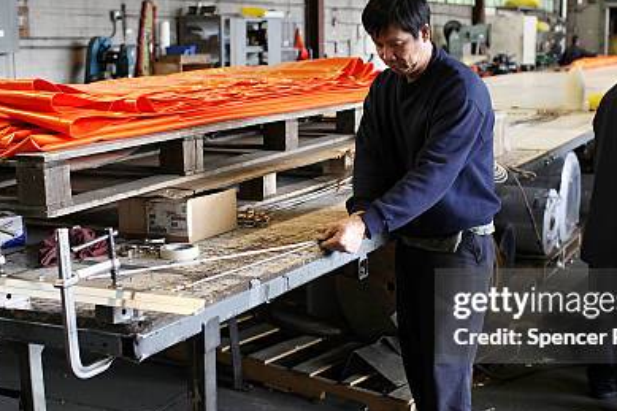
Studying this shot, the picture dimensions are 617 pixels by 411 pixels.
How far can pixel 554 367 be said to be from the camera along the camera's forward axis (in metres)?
4.65

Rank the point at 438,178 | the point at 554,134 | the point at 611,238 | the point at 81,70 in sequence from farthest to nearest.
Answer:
the point at 81,70 → the point at 554,134 → the point at 611,238 → the point at 438,178

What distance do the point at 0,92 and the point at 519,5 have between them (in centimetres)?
1488

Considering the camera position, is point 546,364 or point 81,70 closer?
point 546,364

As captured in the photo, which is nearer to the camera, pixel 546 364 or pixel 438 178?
pixel 438 178

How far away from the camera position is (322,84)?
3.89 meters

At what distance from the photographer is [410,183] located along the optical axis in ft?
9.08

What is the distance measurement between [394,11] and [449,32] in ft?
34.5

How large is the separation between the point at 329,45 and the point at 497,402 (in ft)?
31.1

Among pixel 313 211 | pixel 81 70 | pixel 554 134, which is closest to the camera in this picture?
pixel 313 211

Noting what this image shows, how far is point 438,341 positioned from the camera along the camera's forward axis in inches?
120

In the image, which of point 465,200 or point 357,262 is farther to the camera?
point 357,262

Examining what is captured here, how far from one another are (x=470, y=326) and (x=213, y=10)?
7.93m

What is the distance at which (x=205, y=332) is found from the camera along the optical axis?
7.27 ft

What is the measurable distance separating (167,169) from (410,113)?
829mm

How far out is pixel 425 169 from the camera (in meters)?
2.78

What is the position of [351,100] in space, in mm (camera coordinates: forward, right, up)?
(3965, 190, 462)

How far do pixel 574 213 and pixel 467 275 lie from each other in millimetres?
3967

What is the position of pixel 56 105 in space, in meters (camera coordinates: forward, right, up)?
(2.52, -0.70, 0.28)

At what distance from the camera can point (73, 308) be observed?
6.63 ft

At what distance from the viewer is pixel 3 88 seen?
2.68 m

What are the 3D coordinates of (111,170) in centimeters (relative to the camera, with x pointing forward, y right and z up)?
(322, -70, 12)

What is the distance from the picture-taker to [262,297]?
94.9 inches
